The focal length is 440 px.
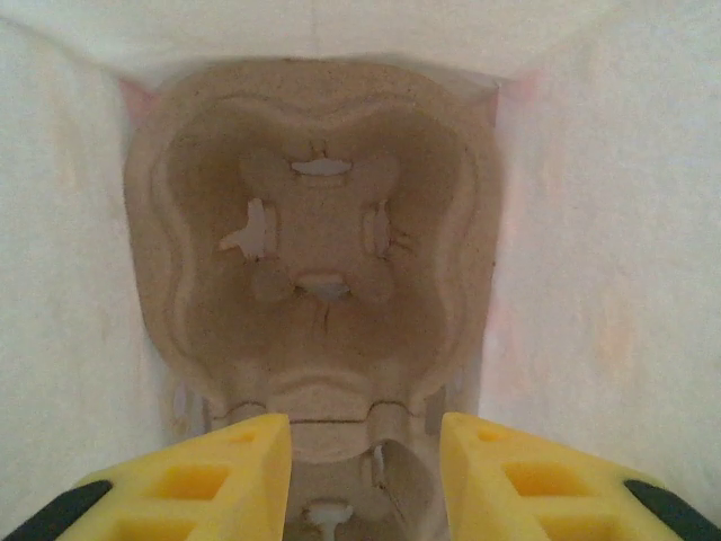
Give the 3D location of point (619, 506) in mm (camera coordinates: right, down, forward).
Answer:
(33, 32, 57)

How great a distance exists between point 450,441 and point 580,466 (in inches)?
0.96

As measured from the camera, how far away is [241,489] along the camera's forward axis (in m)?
0.062

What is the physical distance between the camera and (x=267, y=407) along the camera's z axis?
14.2 centimetres

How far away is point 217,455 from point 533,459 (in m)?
0.051

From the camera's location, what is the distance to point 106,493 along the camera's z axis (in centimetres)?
6.1

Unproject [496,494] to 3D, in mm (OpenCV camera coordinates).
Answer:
(18, 31, 61)

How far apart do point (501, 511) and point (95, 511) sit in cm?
5.3

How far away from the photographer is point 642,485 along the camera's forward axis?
0.062 meters

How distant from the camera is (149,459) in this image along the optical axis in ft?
0.230

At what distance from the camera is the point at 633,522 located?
0.054 metres

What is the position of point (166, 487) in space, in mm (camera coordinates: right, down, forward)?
(-31, 34, 67)

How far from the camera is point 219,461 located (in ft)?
0.230

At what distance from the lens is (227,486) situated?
6.3cm

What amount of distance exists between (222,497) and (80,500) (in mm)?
19

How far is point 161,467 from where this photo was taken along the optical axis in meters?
0.068
